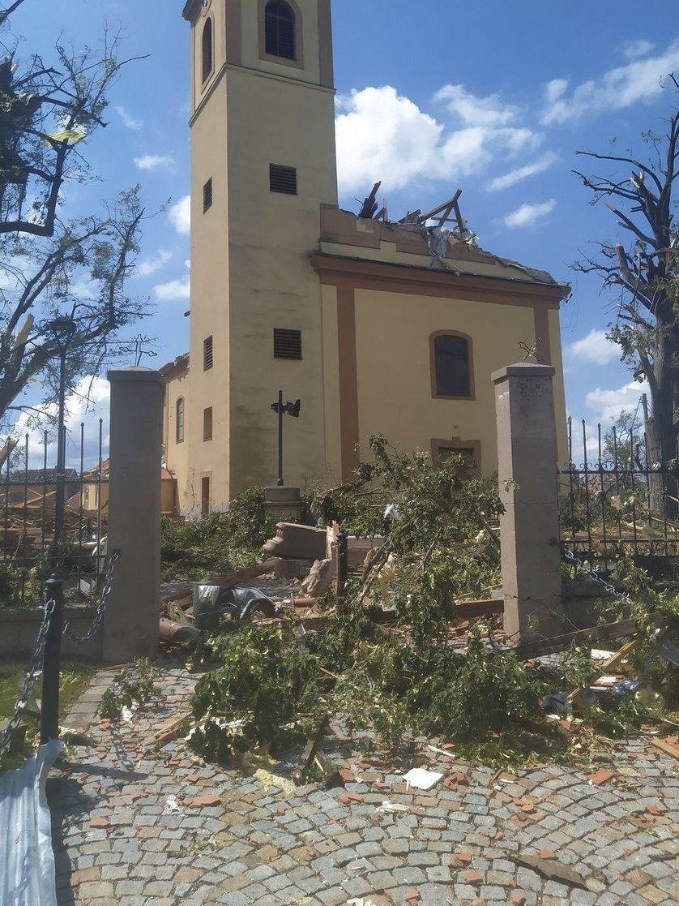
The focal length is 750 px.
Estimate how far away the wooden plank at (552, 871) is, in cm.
340.8
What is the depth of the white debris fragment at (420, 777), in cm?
447.3
